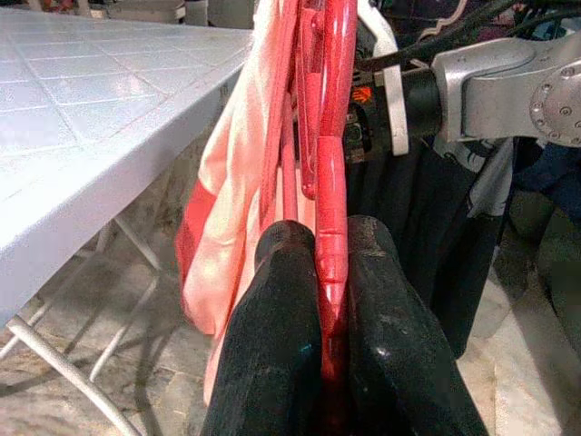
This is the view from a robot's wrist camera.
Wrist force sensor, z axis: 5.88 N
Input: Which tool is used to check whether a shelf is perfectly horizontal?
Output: A spirit level
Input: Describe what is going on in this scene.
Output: Two black gripper fingers reach in from the bottom of the view, right at a red hanger-like object, with pale pink fabric hanging beside it. A white table stands on the left, and part of a silver and black robot arm comes in from the right. Dark clothing hangs in the background above a stone-like floor.
Input: Find which of point (104,367) and the red bar @ (329,226) lies farther from the camera.
Output: Point (104,367).
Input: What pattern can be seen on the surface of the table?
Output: A grid of lines
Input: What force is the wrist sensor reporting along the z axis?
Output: The wrist sensor reports 5.88 N along the z axis.
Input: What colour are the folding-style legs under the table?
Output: The table's legs are white.
Input: From where this photo was taken, how far away is point (441,180)?
Output: 66.5 centimetres.
